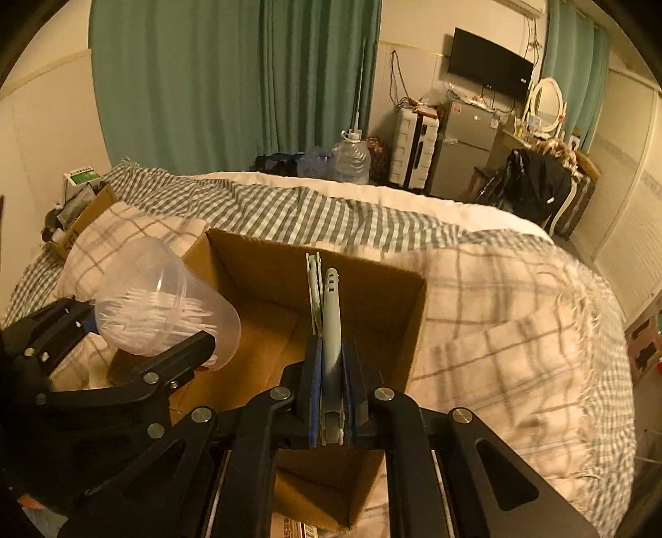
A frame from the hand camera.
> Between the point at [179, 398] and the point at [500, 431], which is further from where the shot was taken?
the point at [179, 398]
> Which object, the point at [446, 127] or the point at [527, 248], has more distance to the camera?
the point at [446, 127]
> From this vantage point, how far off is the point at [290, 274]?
9.5 inches
